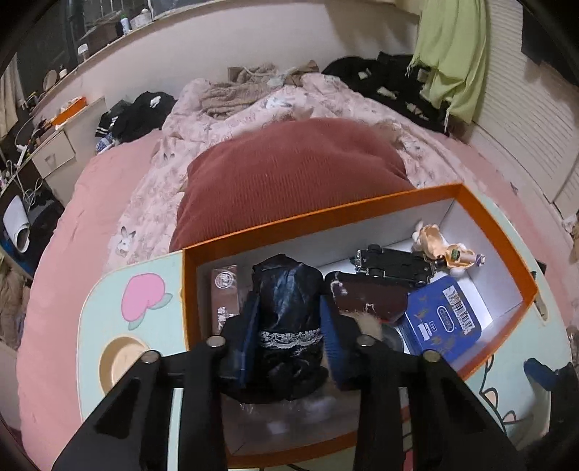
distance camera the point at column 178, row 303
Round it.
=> 18cm
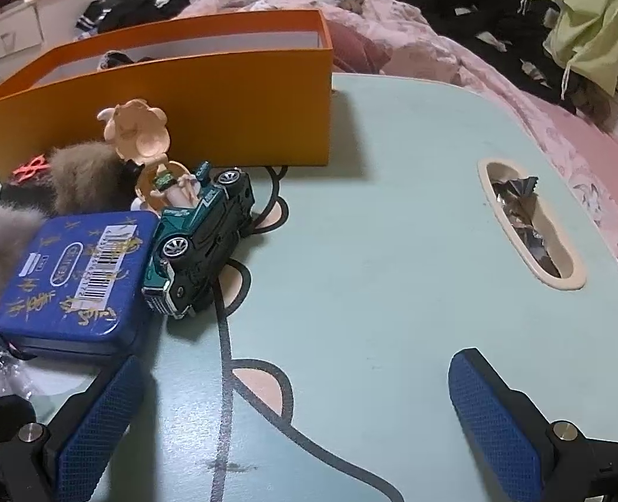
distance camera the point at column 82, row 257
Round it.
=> 12cm
